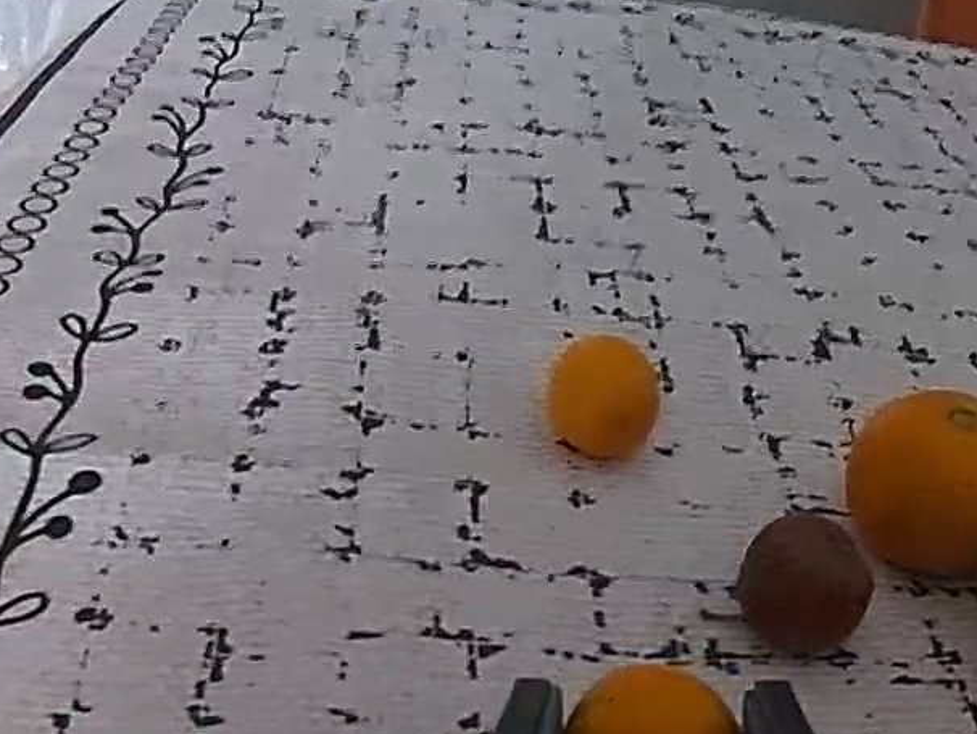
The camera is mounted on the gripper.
Judging by true size rather than image size, which is smaller: the small orange fruit at x=934, y=487 or the yellow round fruit at x=603, y=392? yellow round fruit
If the fingers spread to 1 cm, is the brownish round fruit at x=800, y=589 too wide for them? Yes
one word, left or right: which side of the brownish round fruit at x=800, y=589 is the yellow round fruit at x=603, y=392 on in the picture? left
